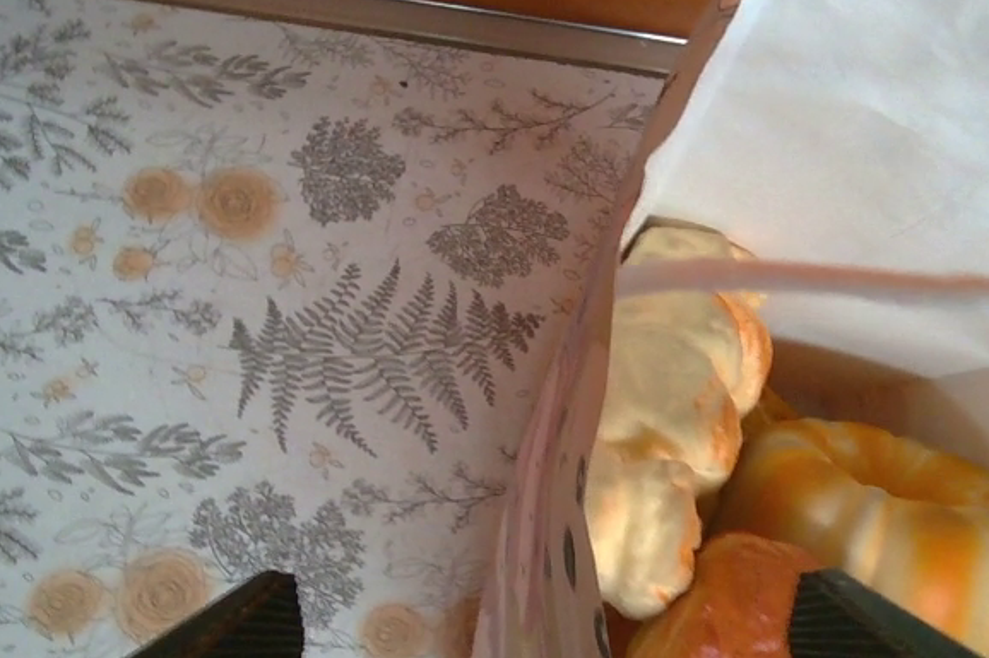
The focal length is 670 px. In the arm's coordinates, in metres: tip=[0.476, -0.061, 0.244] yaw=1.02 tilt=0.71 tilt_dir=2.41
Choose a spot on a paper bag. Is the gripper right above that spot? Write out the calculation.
Paper bag: pixel (878, 118)
Where the gripper would land: (546, 602)
Gap right in the picture ≈ 0.062 m
Gap up in the picture ≈ 0.083 m
Picture right, in the arm's axes = (cos(yaw), sin(yaw)) = (cos(1.02), sin(1.02)) = (0.523, 0.852)
Picture up, in the arm's axes = (-sin(yaw), cos(yaw)) = (-0.852, 0.523)
Move = gap right × picture right + gap up × picture up = 0.062 × (0.523, 0.852) + 0.083 × (-0.852, 0.523) = (-0.038, 0.096) m
New position = tip + move = (0.476, -0.061) + (-0.038, 0.096) = (0.438, 0.035) m
Length of the move = √((-0.038)² + 0.096²) = 0.103 m
Lined up (within 0.02 m)? 0.103 ≥ 0.02, so no
